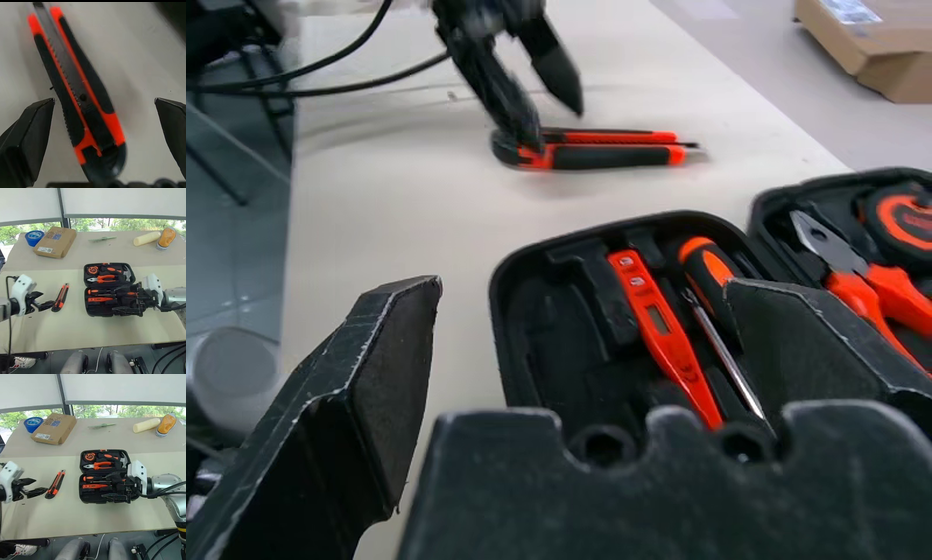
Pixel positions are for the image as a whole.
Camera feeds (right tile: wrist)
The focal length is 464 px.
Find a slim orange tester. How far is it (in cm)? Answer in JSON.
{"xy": [664, 350], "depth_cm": 20.1}
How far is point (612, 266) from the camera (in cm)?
23.2
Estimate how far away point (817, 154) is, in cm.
32.6
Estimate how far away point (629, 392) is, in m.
0.20
